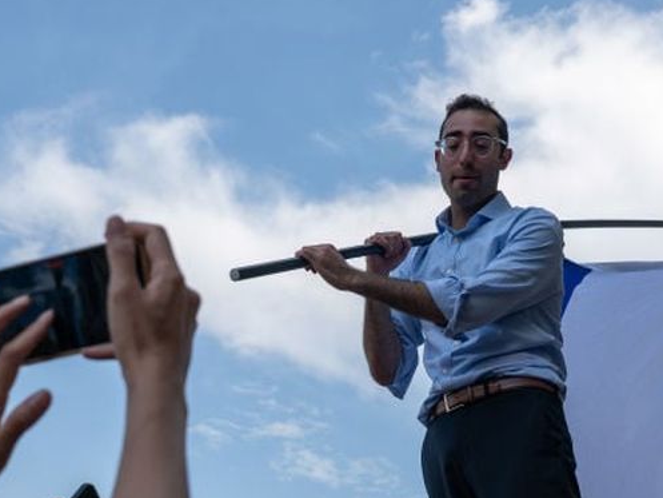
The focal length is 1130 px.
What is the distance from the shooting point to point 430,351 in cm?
388

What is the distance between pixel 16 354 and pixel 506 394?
2468 mm

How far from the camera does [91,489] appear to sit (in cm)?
191

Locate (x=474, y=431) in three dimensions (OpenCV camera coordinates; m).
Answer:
(0.46, 0.59, 3.58)

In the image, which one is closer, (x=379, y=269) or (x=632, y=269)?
(x=379, y=269)

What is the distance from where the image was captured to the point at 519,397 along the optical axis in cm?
355

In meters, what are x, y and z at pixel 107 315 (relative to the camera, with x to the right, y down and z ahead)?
(-0.26, 0.08, 1.31)

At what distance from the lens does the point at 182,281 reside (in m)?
1.20

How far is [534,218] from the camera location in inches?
152

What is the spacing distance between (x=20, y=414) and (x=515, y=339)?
2.57 meters

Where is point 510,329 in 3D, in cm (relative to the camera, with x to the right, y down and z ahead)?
(59, 27, 370)

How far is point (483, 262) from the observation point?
152 inches

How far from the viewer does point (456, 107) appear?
163 inches

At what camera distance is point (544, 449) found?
3.42 metres

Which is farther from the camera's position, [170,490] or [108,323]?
[108,323]

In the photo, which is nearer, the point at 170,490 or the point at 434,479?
the point at 170,490

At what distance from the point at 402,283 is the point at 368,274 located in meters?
0.12

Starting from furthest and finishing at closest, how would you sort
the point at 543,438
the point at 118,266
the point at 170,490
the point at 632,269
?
the point at 632,269 > the point at 543,438 > the point at 118,266 > the point at 170,490

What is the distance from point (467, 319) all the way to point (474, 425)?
13.5 inches

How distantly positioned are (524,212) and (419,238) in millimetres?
733

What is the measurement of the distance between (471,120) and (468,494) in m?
1.36

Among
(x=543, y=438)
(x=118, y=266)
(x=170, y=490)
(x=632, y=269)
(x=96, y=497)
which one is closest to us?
(x=170, y=490)

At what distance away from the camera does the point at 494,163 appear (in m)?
4.14
